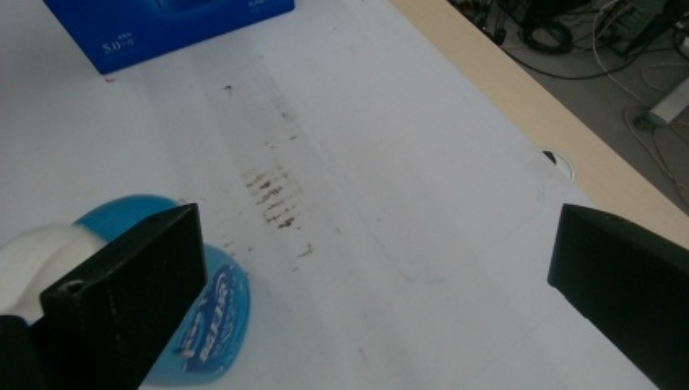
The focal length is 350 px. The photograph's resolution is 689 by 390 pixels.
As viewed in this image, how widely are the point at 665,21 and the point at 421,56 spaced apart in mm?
1588

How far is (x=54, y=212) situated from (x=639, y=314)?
415mm

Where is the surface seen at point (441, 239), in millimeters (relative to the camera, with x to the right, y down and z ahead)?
(89, 41, 322)

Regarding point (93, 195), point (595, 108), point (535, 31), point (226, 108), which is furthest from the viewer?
point (535, 31)

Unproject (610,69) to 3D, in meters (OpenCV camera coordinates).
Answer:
(1.137, -0.536, 1.496)

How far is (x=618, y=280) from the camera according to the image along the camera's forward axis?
75mm

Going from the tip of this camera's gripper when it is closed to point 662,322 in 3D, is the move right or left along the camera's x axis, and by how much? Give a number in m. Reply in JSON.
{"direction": "right", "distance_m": 0.052}

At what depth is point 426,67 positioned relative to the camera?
41.9cm

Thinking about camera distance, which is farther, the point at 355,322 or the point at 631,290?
the point at 355,322

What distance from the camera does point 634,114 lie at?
1.388 metres

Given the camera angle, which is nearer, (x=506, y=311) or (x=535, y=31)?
(x=506, y=311)

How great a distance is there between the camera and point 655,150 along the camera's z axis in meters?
1.314

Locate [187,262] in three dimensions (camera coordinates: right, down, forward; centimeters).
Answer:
(-3.8, 1.6, 8.5)

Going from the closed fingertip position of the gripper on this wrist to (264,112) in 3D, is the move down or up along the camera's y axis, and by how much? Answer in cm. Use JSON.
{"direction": "up", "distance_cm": 9.5}

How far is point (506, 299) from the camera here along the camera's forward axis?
0.979 ft

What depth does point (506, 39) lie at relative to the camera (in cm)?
156.7

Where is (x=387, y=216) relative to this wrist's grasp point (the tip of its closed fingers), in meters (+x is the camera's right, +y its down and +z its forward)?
(0.032, 0.014, 0.218)

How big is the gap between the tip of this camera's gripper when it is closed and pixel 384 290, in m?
0.204

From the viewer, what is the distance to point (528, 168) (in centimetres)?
35.8

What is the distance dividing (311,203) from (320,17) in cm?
26.8

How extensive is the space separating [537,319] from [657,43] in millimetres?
1932

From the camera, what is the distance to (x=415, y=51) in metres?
0.431

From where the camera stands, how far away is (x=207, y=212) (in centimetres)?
32.9

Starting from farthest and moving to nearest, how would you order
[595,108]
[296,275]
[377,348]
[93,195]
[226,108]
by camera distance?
1. [595,108]
2. [226,108]
3. [93,195]
4. [296,275]
5. [377,348]

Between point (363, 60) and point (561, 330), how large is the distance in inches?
13.40

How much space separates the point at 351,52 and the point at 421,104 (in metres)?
0.111
